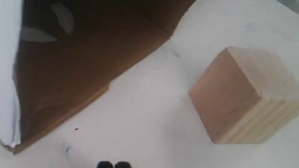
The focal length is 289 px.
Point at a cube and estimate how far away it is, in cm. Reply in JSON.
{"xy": [243, 96], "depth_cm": 21.8}
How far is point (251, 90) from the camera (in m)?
0.212
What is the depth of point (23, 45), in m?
0.250
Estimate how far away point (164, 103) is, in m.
0.263
